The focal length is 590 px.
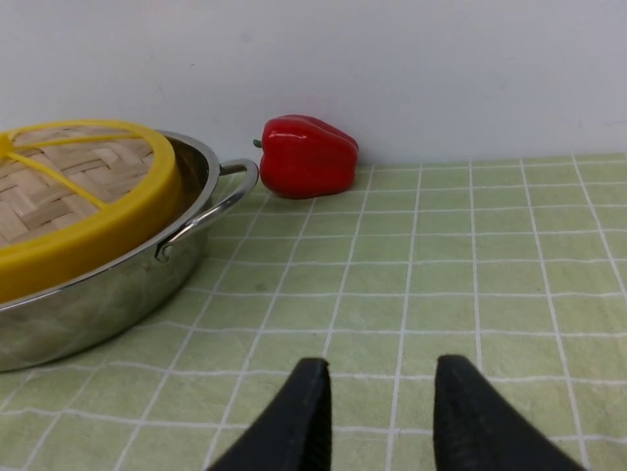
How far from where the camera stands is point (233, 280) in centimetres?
39.3

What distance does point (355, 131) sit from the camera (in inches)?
20.07

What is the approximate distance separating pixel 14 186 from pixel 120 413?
0.16 metres

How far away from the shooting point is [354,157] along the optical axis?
47.7 cm

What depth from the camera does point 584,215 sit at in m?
0.40

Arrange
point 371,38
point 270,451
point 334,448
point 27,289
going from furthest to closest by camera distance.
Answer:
point 371,38
point 27,289
point 334,448
point 270,451

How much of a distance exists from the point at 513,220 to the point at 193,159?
0.739ft

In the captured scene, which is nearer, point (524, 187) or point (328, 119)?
point (524, 187)

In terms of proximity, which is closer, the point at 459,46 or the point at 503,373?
the point at 503,373

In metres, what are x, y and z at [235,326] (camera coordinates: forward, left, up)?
(0.349, 0.046, -0.053)

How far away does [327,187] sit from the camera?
18.65 inches

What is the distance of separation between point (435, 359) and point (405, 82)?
0.842 feet

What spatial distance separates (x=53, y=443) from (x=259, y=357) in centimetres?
10.6

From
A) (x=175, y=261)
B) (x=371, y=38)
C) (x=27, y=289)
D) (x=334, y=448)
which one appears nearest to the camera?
(x=334, y=448)

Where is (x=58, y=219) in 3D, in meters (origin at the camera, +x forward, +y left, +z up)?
(0.333, 0.139, 0.009)

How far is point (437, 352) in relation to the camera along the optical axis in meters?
0.31

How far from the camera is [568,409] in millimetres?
263

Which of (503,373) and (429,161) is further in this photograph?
(429,161)

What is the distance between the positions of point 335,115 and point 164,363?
264 millimetres

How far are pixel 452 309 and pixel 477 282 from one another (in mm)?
30

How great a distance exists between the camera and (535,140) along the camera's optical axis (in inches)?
19.07

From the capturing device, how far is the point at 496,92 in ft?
1.53

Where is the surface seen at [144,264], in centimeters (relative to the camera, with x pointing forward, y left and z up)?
(33.3, 9.3, -1.6)
